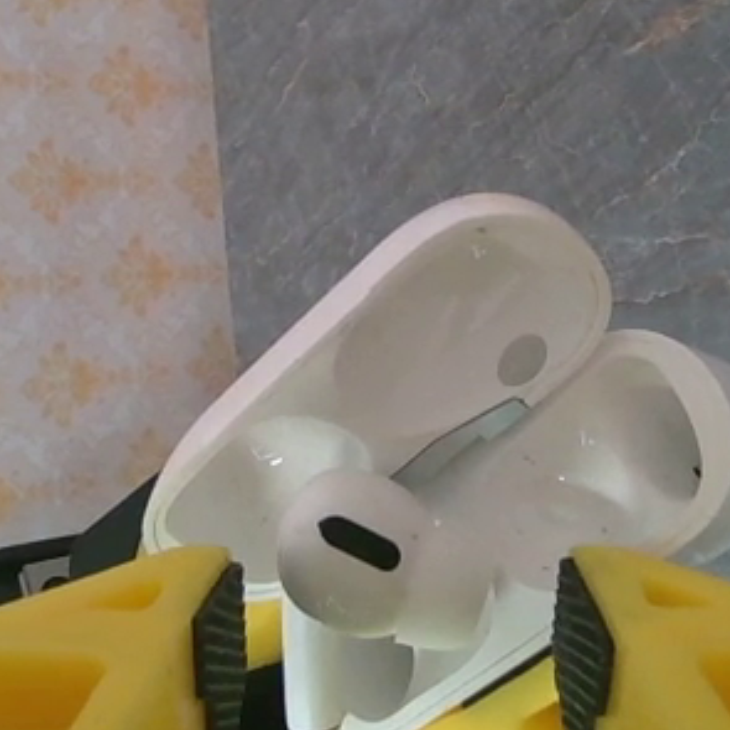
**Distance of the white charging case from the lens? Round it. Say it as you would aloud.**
Nine centimetres

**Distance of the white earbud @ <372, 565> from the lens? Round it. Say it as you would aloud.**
Ten centimetres

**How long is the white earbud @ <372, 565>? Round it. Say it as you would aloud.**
Two centimetres

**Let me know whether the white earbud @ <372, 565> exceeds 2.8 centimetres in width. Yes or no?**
No

